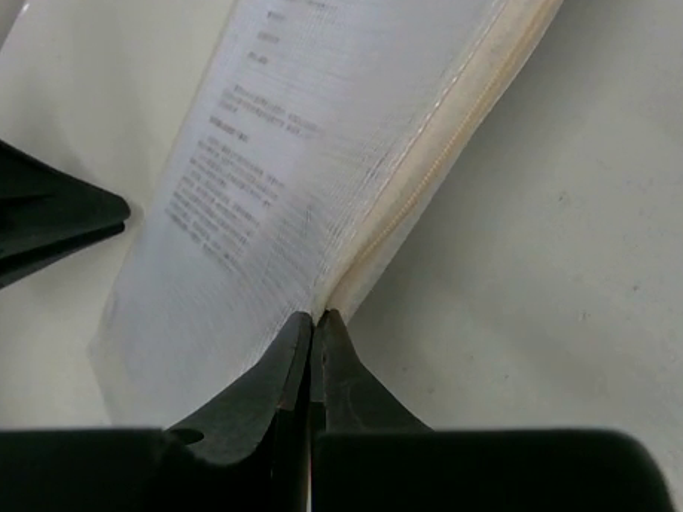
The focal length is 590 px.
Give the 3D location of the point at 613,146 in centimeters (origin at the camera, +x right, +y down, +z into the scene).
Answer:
(9.0, -3.6, 19.4)

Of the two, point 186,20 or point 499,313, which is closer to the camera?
point 499,313

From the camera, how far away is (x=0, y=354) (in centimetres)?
40.3

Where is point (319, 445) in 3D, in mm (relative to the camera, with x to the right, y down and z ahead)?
(-1, 11, 34)

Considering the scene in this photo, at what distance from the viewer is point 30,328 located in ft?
1.263

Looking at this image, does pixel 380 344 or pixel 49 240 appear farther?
pixel 49 240

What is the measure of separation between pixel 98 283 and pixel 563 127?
271mm

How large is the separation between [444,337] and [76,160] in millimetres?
282

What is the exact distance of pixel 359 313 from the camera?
0.791 ft

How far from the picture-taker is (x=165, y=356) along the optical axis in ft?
0.904

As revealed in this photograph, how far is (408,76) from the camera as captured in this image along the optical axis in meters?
0.214

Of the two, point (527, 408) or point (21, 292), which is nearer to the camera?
point (527, 408)

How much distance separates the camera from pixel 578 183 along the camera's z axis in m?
0.199

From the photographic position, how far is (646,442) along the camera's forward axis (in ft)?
0.581

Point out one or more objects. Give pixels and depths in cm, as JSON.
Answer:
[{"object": "pouch", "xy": [337, 79], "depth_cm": 23.9}]

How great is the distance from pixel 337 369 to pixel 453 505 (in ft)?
0.234

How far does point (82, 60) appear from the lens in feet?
1.298

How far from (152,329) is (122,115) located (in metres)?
0.146
